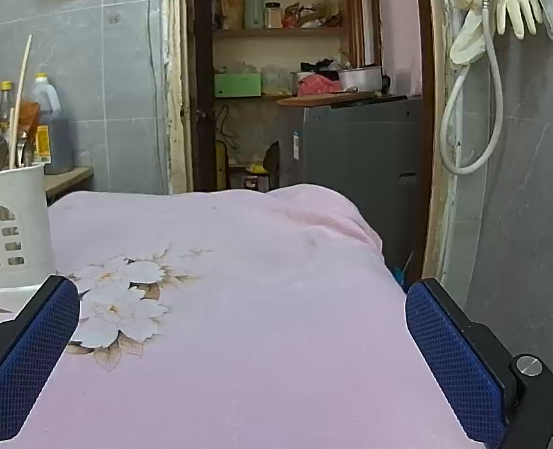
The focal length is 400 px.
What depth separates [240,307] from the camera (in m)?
0.337

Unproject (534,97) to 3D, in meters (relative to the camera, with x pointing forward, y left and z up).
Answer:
(0.717, -0.592, 0.256)

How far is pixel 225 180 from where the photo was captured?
204.1cm

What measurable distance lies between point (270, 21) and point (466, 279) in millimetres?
1703

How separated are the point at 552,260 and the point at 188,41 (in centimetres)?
101.5

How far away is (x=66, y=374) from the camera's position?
0.231 meters

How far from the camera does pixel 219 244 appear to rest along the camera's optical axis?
0.462 meters

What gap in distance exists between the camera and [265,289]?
0.366m

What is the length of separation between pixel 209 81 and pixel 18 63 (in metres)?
0.966

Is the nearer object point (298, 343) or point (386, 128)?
point (298, 343)

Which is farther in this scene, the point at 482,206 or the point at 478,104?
the point at 482,206

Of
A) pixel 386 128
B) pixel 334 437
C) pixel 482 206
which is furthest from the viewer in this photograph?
pixel 386 128

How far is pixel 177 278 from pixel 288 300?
0.114m

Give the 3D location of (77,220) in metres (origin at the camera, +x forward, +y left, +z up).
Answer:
(0.518, 0.284, -0.001)

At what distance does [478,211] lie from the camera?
101.0cm

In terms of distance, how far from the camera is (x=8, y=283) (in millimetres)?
290

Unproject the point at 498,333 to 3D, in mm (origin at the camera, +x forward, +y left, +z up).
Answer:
(911, -595, -309)

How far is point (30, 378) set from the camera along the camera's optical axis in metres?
0.074

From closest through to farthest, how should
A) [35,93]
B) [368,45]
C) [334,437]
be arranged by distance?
[334,437], [35,93], [368,45]

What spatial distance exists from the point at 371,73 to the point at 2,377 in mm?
1697

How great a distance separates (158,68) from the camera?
86.7cm

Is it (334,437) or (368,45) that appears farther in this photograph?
(368,45)

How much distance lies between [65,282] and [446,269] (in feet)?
3.726
